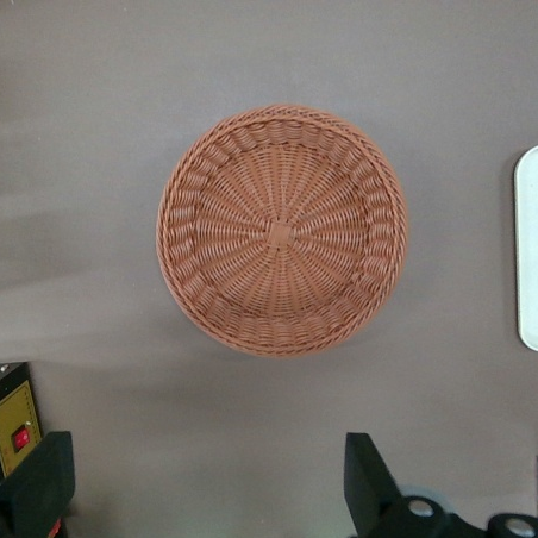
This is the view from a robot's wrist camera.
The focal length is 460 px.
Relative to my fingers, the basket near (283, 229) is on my right.
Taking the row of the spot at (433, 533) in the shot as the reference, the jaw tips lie above it.
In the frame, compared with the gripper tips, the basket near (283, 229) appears higher.
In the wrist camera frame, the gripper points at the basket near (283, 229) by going up.
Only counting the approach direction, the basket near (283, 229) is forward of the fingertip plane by 433 millimeters.
